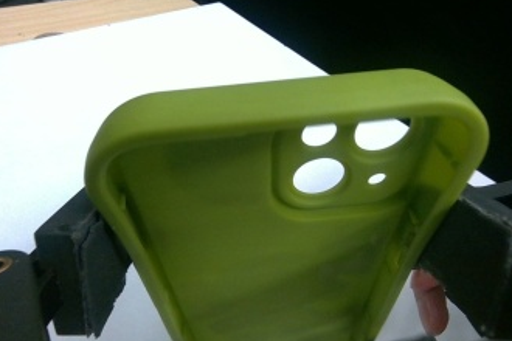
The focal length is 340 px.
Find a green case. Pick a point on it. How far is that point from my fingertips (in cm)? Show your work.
Where the fingertips would meet: at (272, 185), depth ≈ 11.4 cm
Green case: at (273, 262), depth ≈ 9.3 cm
Forward = object depth − fingertip depth = 9.3 − 11.4 = -2.1 cm
Right of the fingertips ≈ -0.1 cm
Down from the fingertips ≈ 2.0 cm
Total distance = √(forward² + right² + down²) = √((-2.1)² + (-0.1)² + 2.0²) = 2.9 cm
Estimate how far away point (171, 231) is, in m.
0.08
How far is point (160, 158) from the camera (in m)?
0.07
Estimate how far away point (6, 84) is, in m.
0.27
